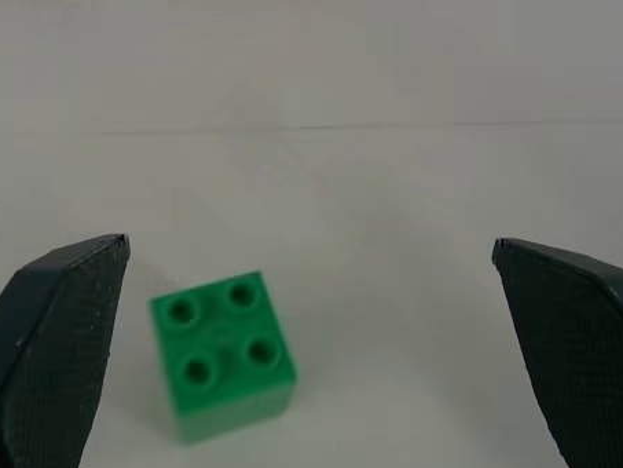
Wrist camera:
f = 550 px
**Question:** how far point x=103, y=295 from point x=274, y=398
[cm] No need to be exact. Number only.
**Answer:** 8

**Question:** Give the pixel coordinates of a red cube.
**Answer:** red cube not found

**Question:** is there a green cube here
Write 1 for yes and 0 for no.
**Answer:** 1

